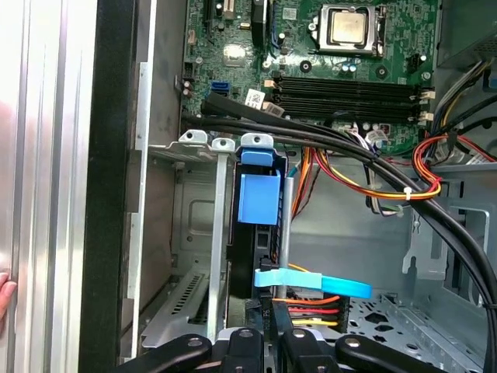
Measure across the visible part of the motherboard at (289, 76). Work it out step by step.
True size ≈ 24.2 cm
Edges: (183, 76), (431, 76)
Size in the image = 431 - 183 = 248 px
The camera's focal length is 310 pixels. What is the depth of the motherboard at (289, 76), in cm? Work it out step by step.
Depth = focal length × true size / size in the image = 310 × 24.2 / 248 = 30.2 cm
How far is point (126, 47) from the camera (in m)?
0.147
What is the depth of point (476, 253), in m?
0.197
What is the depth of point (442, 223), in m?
0.218
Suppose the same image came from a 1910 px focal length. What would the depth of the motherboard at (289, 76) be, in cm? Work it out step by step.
Depth = focal length × true size / size in the image = 1910 × 24.2 / 248 = 186.4 cm
